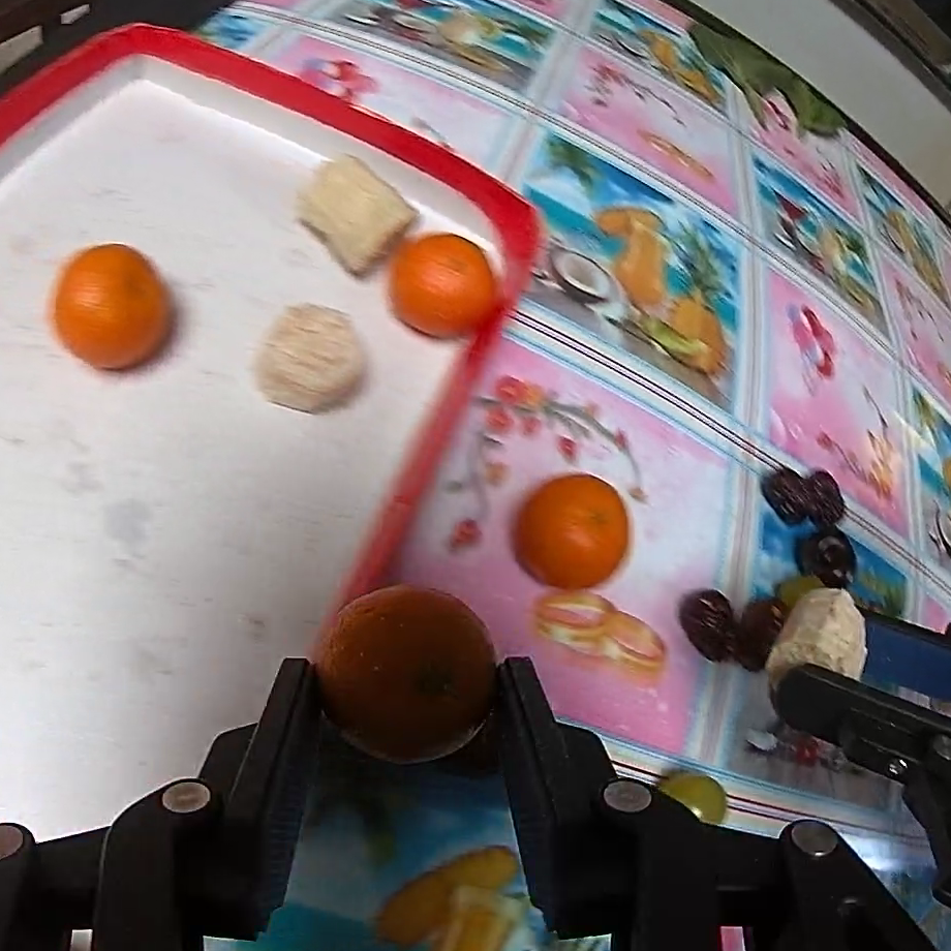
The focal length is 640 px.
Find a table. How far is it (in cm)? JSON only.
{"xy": [644, 331], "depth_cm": 25.8}
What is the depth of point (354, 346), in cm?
18.6
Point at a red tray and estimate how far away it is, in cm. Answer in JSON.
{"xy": [427, 455], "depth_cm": 18.1}
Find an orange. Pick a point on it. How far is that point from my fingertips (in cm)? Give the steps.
Where the fingertips would meet: pixel (402, 676), depth ≈ 13.1 cm
Orange: pixel (408, 674), depth ≈ 10.9 cm
Ahead = object depth - fingertip depth = 10.9 - 13.1 = -2.2 cm
Right of the fingertips ≈ 0.1 cm
Down from the fingertips ≈ -0.6 cm
Distance = sqrt(ahead^2 + right^2 + down^2) = sqrt((-2.2)^2 + 0.1^2 + (-0.6)^2) = 2.3 cm
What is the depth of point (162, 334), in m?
0.174
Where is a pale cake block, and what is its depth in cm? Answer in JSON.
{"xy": [817, 641], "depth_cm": 13.1}
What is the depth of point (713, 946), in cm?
4.9
